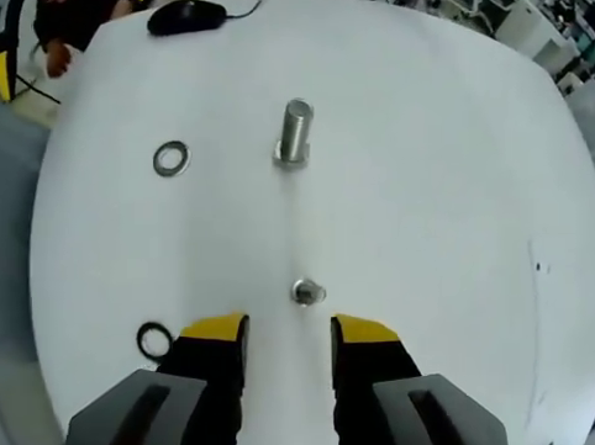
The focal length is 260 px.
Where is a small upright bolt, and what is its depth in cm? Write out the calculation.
Location: (303, 292)
Endpoints: (290, 292), (325, 292)
Span in the image = 325 - 290 = 35 px
Physical span ~ 2.6 cm
Depth = focal length * physical span / span in the image = 260 * 2.6 / 35 = 19.3 cm
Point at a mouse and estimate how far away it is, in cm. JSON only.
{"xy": [189, 16], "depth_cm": 25.6}
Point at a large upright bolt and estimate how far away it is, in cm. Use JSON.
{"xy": [294, 132], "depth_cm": 17.1}
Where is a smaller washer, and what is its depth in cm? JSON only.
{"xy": [154, 339], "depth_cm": 16.6}
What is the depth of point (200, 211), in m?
0.201
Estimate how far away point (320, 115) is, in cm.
23.7
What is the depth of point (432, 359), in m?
0.169
